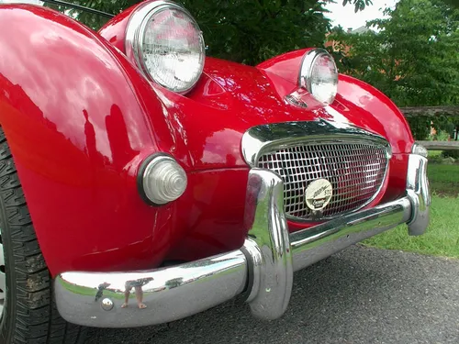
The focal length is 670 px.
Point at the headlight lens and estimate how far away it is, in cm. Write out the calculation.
Pixel: (319, 75)
Edges: (313, 49), (327, 103)
Size in pixels = √((327 − 313)² + (103 − 49)²) = 56 px
Real size ≈ 19.7 cm
Depth = focal length × real size ÷ size in pixels = 670 × 19.7 ÷ 56 = 235.7 cm
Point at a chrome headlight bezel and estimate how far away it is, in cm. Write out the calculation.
Pixel: (309, 70)
Edges: (312, 49), (319, 100)
Size in pixels = √((319 − 312)² + (100 − 49)²) = 51 px
Real size ≈ 18.4 cm
Depth = focal length × real size ÷ size in pixels = 670 × 18.4 ÷ 51 = 241.7 cm
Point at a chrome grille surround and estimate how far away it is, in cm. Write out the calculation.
Pixel: (319, 160)
Edges: (242, 146), (384, 177)
Size in pixels = √((384 − 242)² + (177 − 146)²) = 145 px
Real size ≈ 42.9 cm
Depth = focal length × real size ÷ size in pixels = 670 × 42.9 ÷ 145 = 198.2 cm
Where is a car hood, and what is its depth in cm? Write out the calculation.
Pixel: (263, 104)
Edges: (155, 115), (397, 109)
Size in pixels = √((397 − 155)² + (115 − 109)²) = 242 px
Real size ≈ 73.8 cm
Depth = focal length × real size ÷ size in pixels = 670 × 73.8 ÷ 242 = 204.3 cm
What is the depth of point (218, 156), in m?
1.77
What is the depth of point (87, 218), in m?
1.59
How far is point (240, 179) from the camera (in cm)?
179.3
